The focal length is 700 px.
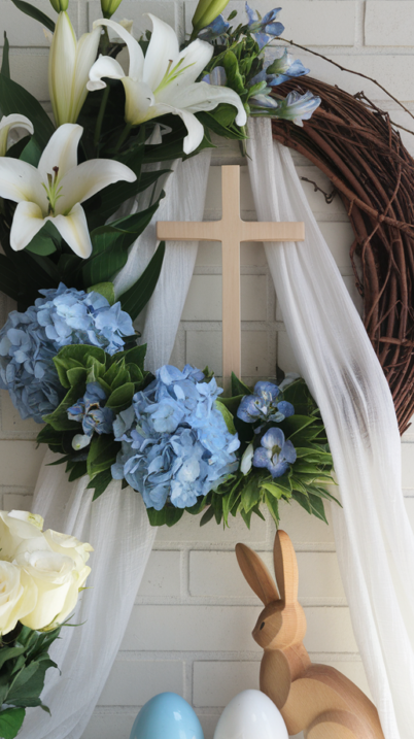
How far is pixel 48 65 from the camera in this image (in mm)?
1069

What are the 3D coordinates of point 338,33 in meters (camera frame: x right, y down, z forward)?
(0.21, -0.54, 1.15)

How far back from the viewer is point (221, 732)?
942 mm

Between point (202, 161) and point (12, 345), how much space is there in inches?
16.6

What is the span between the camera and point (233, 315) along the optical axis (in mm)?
1086

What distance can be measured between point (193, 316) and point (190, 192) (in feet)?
0.64

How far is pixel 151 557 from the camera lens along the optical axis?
3.70 feet

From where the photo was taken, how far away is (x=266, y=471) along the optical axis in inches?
39.5

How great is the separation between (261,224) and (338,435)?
0.34 m

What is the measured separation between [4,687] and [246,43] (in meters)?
0.92

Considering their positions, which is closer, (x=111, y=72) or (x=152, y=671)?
(x=111, y=72)

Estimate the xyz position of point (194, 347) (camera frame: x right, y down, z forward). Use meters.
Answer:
(-0.02, -0.03, 1.14)

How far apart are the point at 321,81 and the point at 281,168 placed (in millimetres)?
152

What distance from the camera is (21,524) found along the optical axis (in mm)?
781

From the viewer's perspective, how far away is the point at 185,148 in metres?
0.93

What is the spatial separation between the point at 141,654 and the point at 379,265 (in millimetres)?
736

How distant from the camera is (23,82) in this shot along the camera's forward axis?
1.15 m

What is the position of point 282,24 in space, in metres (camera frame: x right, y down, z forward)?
(0.11, -0.52, 1.08)

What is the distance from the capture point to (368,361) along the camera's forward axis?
1031mm

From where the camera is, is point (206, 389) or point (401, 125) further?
point (401, 125)

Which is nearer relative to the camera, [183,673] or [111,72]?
[111,72]
